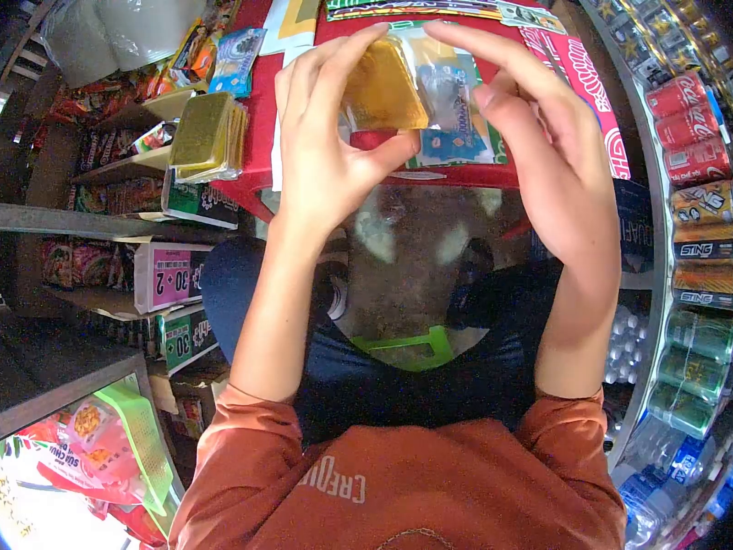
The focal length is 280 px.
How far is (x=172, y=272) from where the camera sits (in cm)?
39.8

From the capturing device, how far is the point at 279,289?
23.3 cm

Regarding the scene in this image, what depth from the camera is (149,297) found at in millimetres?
337

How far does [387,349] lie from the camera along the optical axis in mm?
636

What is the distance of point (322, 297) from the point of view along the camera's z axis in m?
0.677

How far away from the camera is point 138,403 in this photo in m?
0.302

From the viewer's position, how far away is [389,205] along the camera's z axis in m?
0.783
